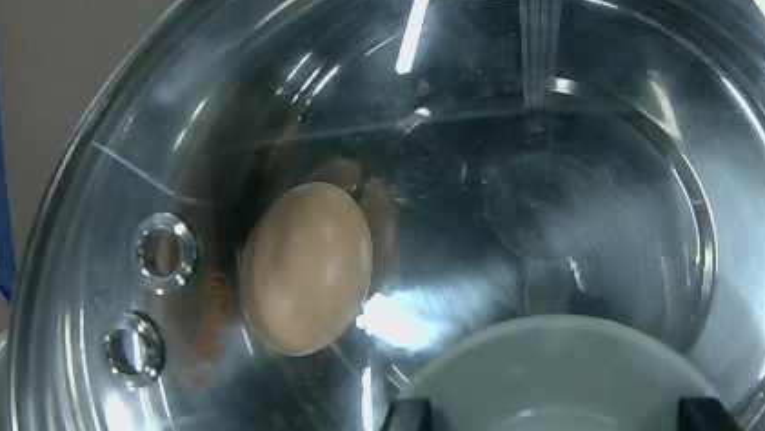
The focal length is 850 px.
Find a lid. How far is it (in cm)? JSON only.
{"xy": [638, 95], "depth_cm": 27.5}
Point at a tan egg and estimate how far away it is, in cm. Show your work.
Location: (307, 262)
Endpoints: (306, 184), (306, 353)
Apparent size = 353 − 184 = 169 px
Actual size ≈ 5.5 cm
Distance = focal length × actual size / apparent size = 850 × 5.5 / 169 = 27.7 cm
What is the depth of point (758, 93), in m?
0.25
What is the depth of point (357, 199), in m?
0.29
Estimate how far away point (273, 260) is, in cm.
26.9
